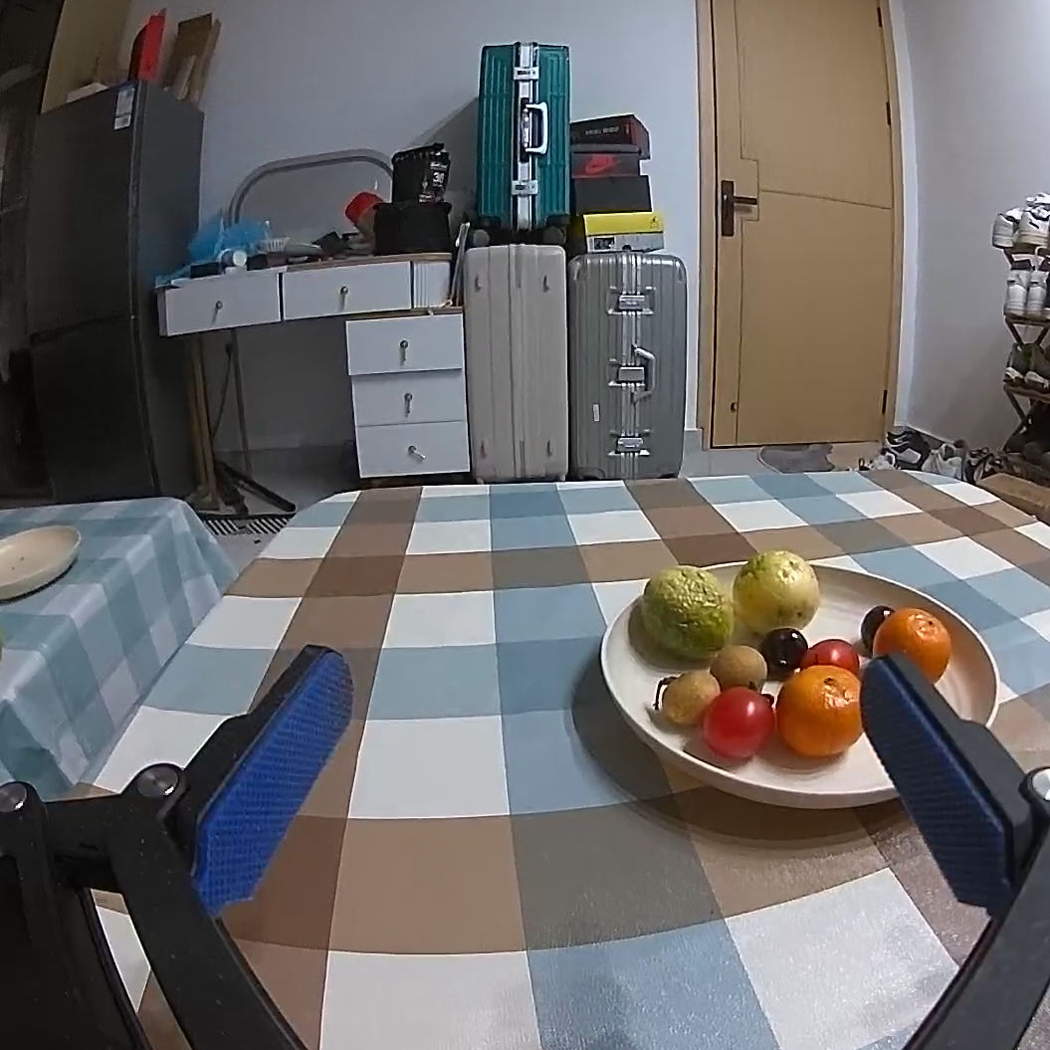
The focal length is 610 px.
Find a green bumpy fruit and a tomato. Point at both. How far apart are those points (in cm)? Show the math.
Green bumpy fruit: pixel (684, 611), depth ≈ 33.9 cm
Tomato: pixel (739, 719), depth ≈ 26.6 cm
Gap across the image ≈ 4.2 cm
Depth gap = 33.9 − 26.6 = 7.3 cm
Distance = √(gap across the image² + depth gap²) = √(4.2² + 7.3²) = 8.4 cm
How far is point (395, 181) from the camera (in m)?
1.939
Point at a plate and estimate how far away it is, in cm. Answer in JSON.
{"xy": [634, 651], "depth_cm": 35.6}
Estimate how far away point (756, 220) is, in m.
2.550
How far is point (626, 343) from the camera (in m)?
2.022
